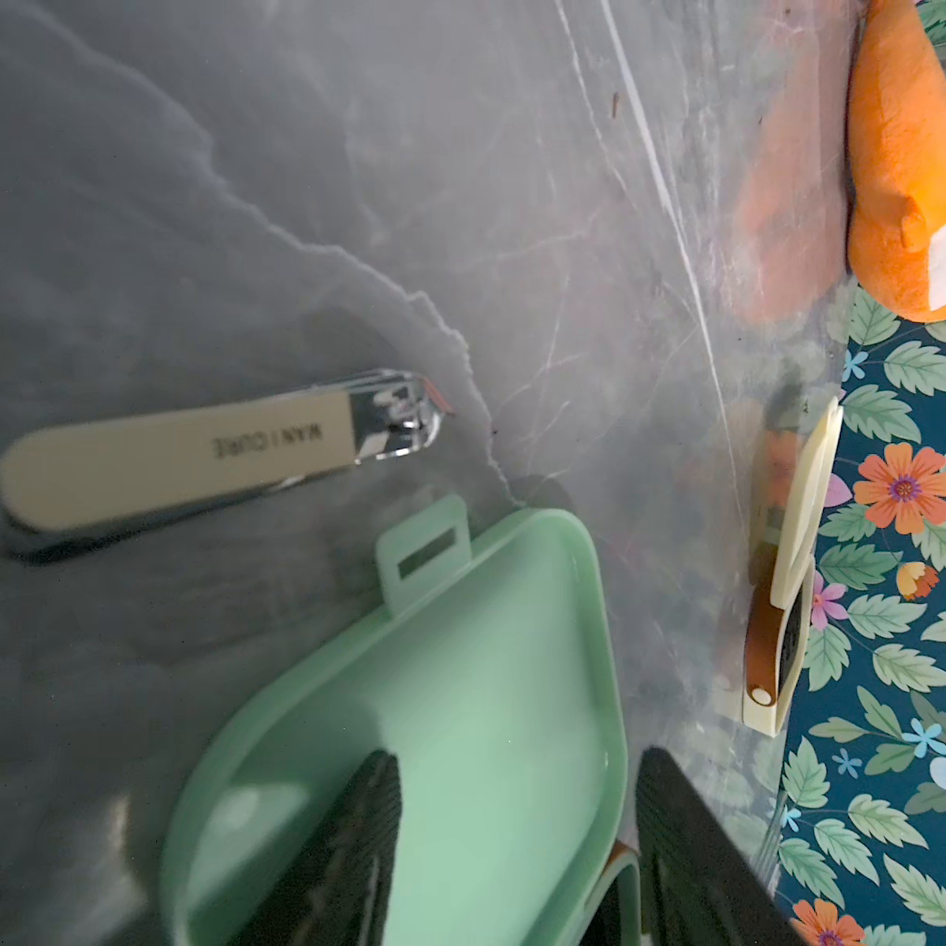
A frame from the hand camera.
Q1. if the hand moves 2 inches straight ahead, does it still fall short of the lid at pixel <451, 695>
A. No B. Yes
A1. A

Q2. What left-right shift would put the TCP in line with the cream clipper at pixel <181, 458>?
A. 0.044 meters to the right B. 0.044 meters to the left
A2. B

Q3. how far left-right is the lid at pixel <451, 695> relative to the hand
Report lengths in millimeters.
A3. 16 millimeters to the left

